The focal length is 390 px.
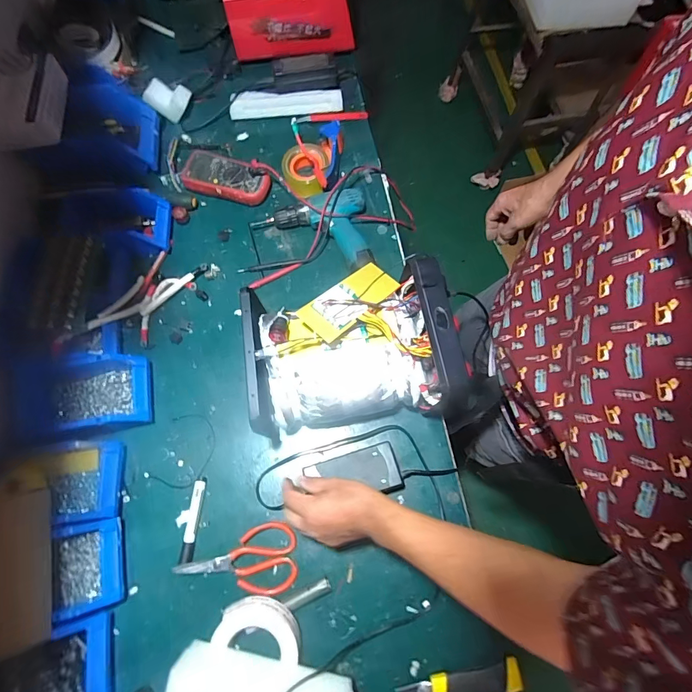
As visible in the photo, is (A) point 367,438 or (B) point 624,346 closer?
(B) point 624,346

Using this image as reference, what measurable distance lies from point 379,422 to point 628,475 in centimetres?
44.5

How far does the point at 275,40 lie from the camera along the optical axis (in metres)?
0.917

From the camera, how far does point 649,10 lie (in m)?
1.892

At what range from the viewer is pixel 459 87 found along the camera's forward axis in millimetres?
2005

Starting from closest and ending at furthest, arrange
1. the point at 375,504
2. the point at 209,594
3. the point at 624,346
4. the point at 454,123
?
the point at 624,346 < the point at 375,504 < the point at 209,594 < the point at 454,123

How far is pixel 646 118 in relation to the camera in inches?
9.46

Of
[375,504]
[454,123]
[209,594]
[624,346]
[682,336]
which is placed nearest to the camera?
[682,336]

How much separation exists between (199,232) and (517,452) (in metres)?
0.726

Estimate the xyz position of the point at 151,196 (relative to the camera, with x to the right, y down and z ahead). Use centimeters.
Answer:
(-39.2, -30.2, 77.9)

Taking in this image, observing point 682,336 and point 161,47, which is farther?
point 161,47

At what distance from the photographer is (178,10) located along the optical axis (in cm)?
104.5

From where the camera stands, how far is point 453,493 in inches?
25.03

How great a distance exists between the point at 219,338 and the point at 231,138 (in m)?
0.495

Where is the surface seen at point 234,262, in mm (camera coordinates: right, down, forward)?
(-226, -170, 787)

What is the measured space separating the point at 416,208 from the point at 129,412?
4.745 feet

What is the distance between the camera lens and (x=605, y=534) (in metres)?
0.268

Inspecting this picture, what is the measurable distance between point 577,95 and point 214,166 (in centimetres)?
182.2

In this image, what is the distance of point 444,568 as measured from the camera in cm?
40.2

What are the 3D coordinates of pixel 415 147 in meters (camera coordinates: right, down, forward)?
(0.380, -1.093, 2.126)

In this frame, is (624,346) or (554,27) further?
(554,27)

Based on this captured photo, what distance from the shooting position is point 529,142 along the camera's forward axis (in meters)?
1.874

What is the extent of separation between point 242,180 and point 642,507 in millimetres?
823
